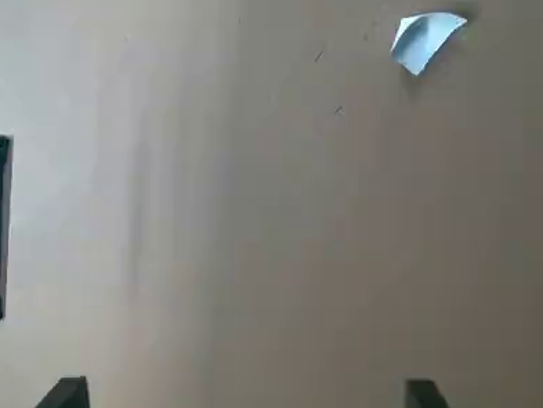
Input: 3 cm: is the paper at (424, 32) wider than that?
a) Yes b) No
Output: a
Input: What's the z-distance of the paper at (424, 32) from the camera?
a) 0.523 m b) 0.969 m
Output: a
